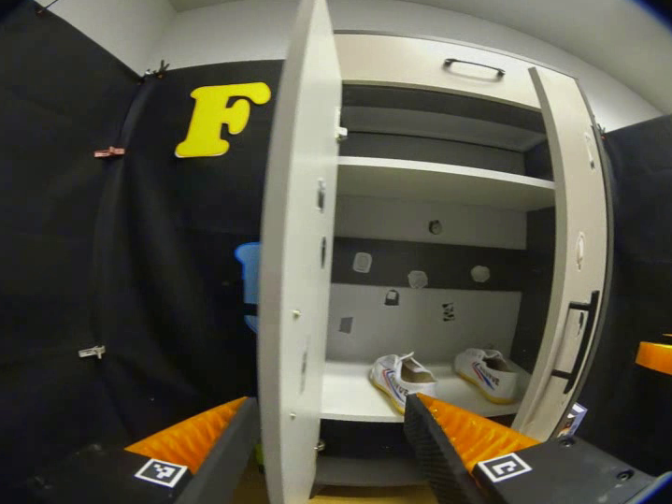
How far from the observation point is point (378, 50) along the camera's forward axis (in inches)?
16.73

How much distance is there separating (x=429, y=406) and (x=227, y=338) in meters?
0.788

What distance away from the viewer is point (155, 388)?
763 millimetres

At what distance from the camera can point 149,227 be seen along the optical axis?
79.5cm

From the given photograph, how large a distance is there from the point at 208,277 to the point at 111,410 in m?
0.669

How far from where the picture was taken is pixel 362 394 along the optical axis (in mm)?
502

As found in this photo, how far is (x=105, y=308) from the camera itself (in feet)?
2.380

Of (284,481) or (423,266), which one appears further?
(423,266)

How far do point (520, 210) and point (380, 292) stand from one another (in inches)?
17.11

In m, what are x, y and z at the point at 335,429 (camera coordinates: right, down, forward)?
(0.002, 0.478, 0.595)

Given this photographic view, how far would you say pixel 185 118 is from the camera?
82.6 centimetres

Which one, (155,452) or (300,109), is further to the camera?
(300,109)

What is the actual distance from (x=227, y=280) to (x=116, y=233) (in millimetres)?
419

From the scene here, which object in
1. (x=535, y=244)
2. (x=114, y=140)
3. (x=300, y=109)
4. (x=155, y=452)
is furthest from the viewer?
(x=114, y=140)

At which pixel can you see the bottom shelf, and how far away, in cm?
(350, 393), 50.3 cm

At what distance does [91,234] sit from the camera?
700 mm

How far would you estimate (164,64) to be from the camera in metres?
0.844

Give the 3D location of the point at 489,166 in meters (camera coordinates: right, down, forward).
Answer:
(0.393, -0.248, 0.666)
